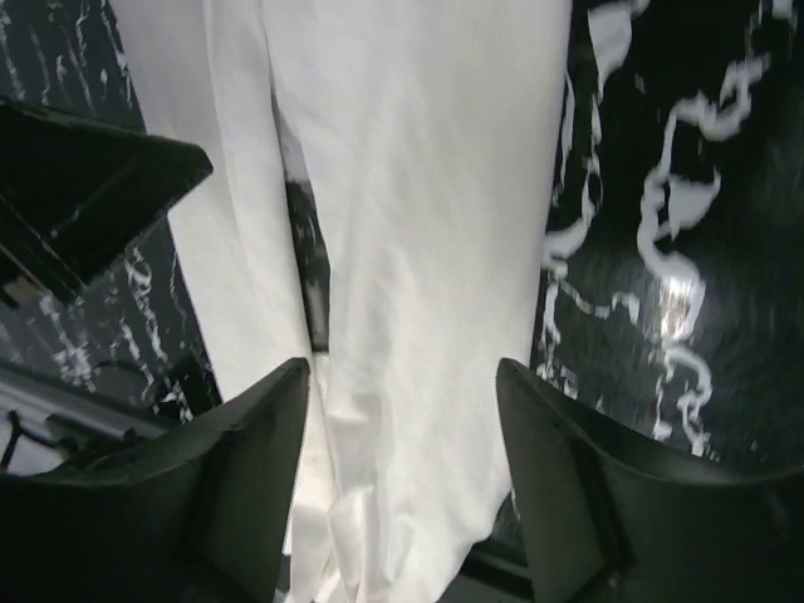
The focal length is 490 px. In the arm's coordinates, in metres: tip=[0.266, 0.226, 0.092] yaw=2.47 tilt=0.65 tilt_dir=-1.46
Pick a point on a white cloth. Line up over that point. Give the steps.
White cloth: pixel (420, 106)
Going straight down, the gripper lands at: (488, 285)
Error right in the picture ≈ -0.032 m
Error up in the picture ≈ 0.071 m
Picture right, in the arm's axes = (cos(yaw), sin(yaw)) = (cos(2.47), sin(2.47)) = (-0.783, 0.622)
Picture up, in the arm's axes = (-sin(yaw), cos(yaw)) = (-0.622, -0.783)
Move = error right × picture right + error up × picture up = -0.032 × (-0.783, 0.622) + 0.071 × (-0.622, -0.783) = (-0.019, -0.075) m
Goal = tip + move = (0.266, 0.226) + (-0.019, -0.075) = (0.247, 0.151) m
Distance to move = √((-0.019)² + (-0.075)²) = 0.077 m
Lined up before moving (within 0.02 m)? 0.077 ≥ 0.02, so no
